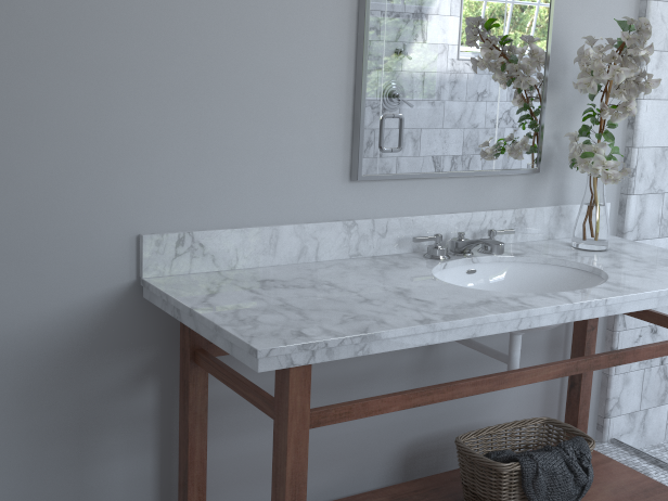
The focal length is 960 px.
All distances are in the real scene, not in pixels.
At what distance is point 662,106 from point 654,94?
0.10 meters

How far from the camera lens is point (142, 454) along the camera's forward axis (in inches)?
99.1

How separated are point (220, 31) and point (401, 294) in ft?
2.59

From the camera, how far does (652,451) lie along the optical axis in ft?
18.4

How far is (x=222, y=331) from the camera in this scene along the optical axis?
2013mm

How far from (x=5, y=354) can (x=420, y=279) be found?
103 centimetres

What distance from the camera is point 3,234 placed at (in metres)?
2.22

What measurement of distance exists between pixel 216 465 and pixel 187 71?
1.06 meters

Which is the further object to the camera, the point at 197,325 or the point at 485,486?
the point at 485,486

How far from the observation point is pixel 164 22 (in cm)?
231

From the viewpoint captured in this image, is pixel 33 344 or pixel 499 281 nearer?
pixel 33 344

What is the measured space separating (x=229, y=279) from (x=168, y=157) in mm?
337

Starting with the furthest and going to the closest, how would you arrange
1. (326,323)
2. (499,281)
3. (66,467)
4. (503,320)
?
1. (499,281)
2. (66,467)
3. (503,320)
4. (326,323)

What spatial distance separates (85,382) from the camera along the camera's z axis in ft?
7.85

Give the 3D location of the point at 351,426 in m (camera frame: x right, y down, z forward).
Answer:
(0.05, 0.52, 2.86)

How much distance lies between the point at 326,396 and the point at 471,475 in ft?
1.54

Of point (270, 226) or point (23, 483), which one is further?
point (270, 226)

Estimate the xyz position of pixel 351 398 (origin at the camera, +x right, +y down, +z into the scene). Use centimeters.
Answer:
(5, 44, 284)

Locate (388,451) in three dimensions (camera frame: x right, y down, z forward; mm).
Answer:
(169, 618, 2959)

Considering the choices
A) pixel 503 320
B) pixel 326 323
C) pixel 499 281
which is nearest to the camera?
pixel 326 323

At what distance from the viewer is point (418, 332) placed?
2.09m

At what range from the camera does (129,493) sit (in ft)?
8.26

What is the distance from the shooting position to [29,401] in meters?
2.33
